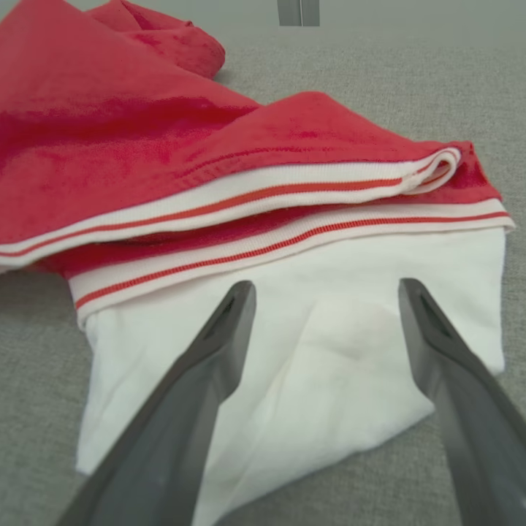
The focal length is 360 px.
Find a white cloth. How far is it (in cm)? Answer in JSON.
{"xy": [327, 397], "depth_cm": 10.9}
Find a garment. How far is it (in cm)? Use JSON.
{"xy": [58, 154], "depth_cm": 14.7}
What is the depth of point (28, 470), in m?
0.11
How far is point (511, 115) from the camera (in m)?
0.20
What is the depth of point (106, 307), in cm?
12.2
